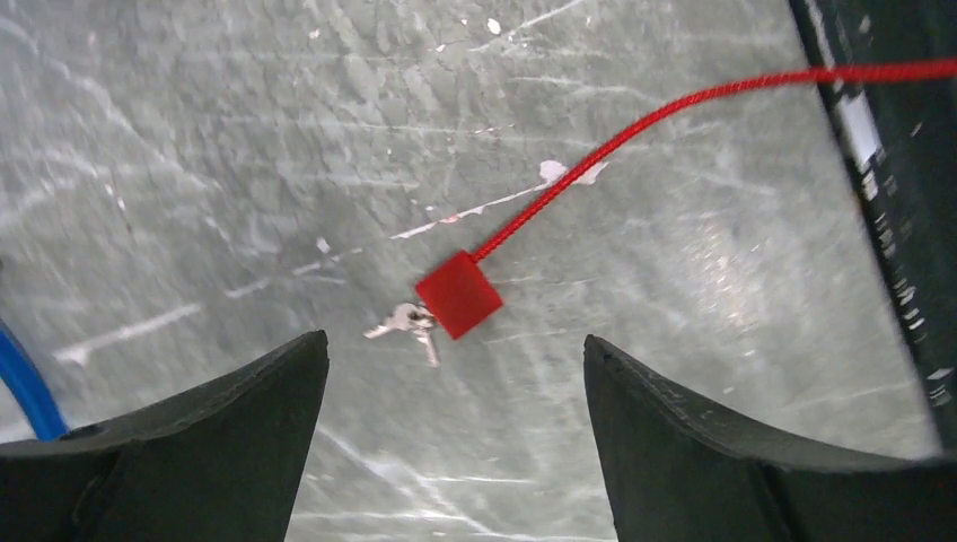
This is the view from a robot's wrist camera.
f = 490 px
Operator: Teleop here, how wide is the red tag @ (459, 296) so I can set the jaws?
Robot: 3.2cm, roughly.
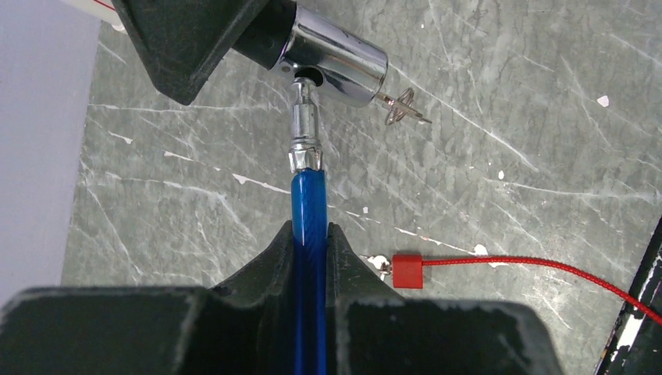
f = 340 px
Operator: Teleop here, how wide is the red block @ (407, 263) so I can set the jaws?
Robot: 3.0cm, roughly.
